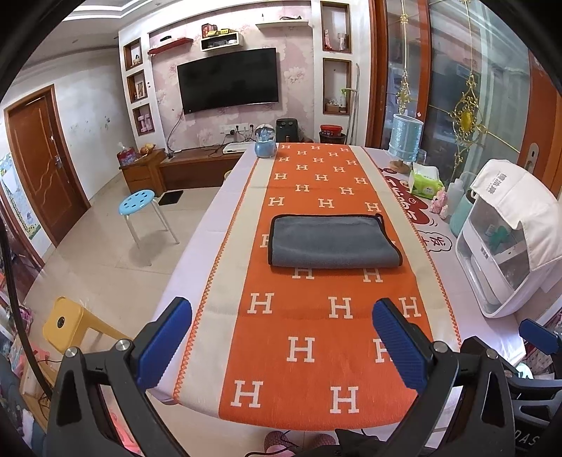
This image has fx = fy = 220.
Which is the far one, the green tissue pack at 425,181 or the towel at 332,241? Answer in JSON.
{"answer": "green tissue pack"}
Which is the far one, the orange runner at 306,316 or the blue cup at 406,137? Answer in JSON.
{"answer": "blue cup"}
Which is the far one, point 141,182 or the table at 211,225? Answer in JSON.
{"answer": "point 141,182"}
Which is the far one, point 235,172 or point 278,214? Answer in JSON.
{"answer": "point 235,172"}
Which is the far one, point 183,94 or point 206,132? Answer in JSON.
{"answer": "point 206,132"}
